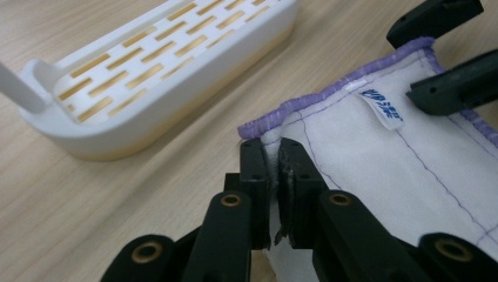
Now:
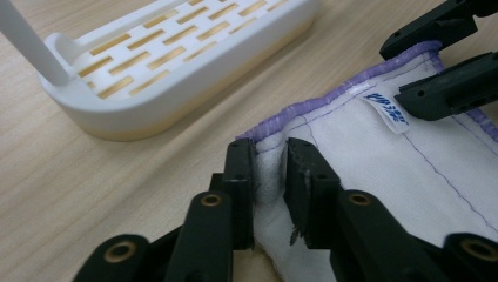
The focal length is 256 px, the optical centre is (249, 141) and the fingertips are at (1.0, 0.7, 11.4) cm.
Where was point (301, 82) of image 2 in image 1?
[281, 92]
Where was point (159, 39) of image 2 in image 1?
[137, 57]
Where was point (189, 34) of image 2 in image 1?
[167, 51]
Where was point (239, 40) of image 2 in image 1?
[217, 53]
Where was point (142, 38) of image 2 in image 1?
[121, 57]
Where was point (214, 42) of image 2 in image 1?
[191, 58]
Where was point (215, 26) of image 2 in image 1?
[193, 41]
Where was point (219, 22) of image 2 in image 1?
[196, 37]
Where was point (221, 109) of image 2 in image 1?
[201, 124]
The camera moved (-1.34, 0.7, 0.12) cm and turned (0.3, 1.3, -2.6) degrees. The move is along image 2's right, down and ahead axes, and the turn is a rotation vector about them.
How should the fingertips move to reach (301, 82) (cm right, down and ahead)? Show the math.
In image 1: (281, 92)
Lens distortion: small
With the camera's turn undone = (281, 92) rotated by (-0.3, -1.3, 2.6) degrees = (277, 95)
Disparity in x = 277 - 301 = -24 px
Pixels from centre = 277 - 249 = 28 px
Depth = (focal length · move right - pixels from centre · move ahead) / disparity = (256 · (-1.34) - 28 · 0.12) / (-24) = (-343.04 - 3.36) / (-24) = -346.4 / (-24) = 14.4 cm
Right of the camera = (x - centre x) · depth / focal length = (301 - 249) · 14.4 / 256 = 2.9 cm
Down from the camera = (y - centre y) · depth / focal length = (82 - 141) · 14.4 / 256 = -3.3 cm
Offset = (right, down, depth) - fingertips = (2.9, -3.3, 14.4) - (1.0, 0.7, 11.4) = (1.9, -4.0, 3.0) cm
If I closed now, would that point be between the fingertips? no
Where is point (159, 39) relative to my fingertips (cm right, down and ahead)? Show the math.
In image 1: (137, 57)
Lens distortion: small
With the camera's turn undone = (137, 57) rotated by (-0.3, -1.3, 2.6) degrees = (134, 52)
Disparity in x = 134 - 159 = -25 px
Pixels from centre = 134 - 249 = -115 px
Depth = (focal length · move right - pixels from centre · move ahead) / disparity = (256 · (-1.34) - (-115) · 0.12) / (-25) = (-343.04 - (-13.8)) / (-25) = -329.24 / (-25) = 13.2 cm
Right of the camera = (x - centre x) · depth / focal length = (159 - 249) · 13.2 / 256 = -4.6 cm
Down from the camera = (y - centre y) · depth / focal length = (39 - 141) · 13.2 / 256 = -5.3 cm
Offset = (right, down, depth) - fingertips = (-4.6, -5.3, 13.2) - (1.0, 0.7, 11.4) = (-5.6, -6.0, 1.8) cm
If I closed now, would that point be between the fingertips? no
